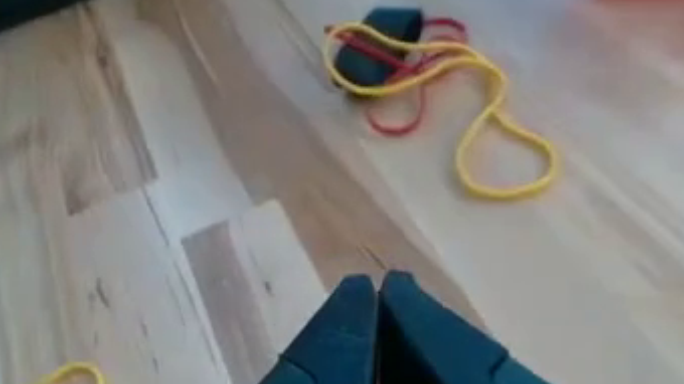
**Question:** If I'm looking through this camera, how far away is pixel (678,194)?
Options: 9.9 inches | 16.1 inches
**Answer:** 9.9 inches

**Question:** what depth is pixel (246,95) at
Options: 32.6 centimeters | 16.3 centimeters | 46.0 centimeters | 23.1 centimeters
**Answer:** 32.6 centimeters

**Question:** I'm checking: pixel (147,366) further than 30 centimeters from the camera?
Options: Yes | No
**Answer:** No

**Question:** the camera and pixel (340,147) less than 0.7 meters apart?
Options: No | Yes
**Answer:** Yes

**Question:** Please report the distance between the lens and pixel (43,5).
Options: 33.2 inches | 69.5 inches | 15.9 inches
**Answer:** 15.9 inches

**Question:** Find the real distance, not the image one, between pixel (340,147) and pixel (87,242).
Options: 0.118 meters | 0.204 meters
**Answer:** 0.118 meters

